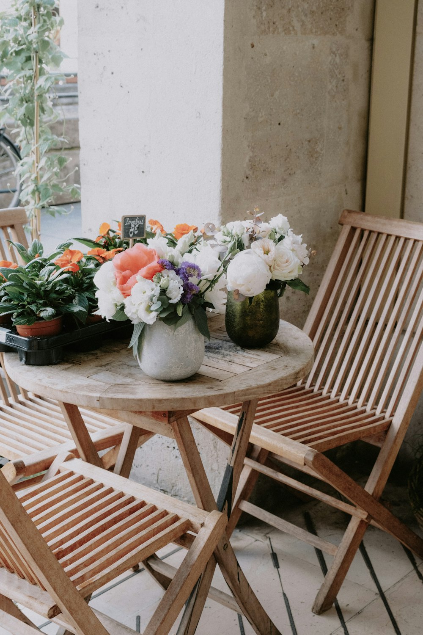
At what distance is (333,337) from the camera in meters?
3.01

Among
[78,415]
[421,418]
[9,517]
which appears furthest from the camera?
[421,418]

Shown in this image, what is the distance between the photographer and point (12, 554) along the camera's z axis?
1552 millimetres

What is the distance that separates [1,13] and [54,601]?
11.1 feet

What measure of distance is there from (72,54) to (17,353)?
337 centimetres

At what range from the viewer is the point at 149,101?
274cm

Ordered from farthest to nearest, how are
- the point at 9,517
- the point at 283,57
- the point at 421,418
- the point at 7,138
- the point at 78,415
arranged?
the point at 7,138, the point at 421,418, the point at 283,57, the point at 78,415, the point at 9,517

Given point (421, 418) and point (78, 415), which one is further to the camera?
point (421, 418)

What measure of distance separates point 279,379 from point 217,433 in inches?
28.7

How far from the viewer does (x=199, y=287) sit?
1.71 metres

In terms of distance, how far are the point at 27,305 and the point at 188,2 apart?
4.51ft

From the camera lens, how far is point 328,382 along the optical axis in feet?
9.06

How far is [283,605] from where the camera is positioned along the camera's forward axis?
7.93ft

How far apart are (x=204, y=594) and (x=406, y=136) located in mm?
2085

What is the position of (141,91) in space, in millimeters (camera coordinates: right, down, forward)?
(-273, -888, 2752)

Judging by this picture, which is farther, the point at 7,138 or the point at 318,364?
the point at 7,138

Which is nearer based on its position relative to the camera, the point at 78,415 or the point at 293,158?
the point at 78,415

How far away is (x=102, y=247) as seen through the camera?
212 centimetres

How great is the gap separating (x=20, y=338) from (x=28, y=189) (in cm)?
246

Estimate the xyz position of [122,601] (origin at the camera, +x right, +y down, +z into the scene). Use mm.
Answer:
(-308, 980, 2420)

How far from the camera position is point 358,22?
2988 millimetres

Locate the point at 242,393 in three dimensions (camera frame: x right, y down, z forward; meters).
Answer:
(0.07, 0.18, 1.67)

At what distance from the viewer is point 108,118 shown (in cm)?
290
